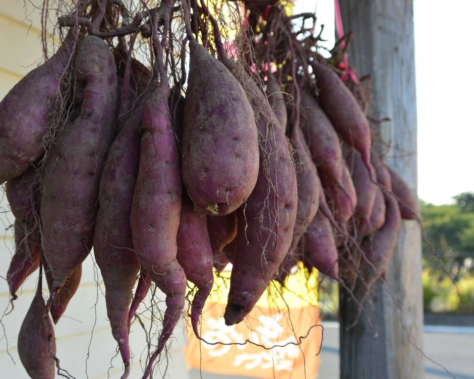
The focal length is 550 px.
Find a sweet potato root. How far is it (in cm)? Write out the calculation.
Location: (118, 228)
Endpoints: (126, 369), (142, 101)
Apparent size = √((142 − 126)² + (369 − 101)²) = 268 px
True size ≈ 22.0 cm
Distance = focal length × true size / apparent size = 550 × 22.0 / 268 = 45.1 cm
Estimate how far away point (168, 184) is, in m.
0.438
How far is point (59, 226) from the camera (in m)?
0.457
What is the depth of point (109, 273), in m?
0.459
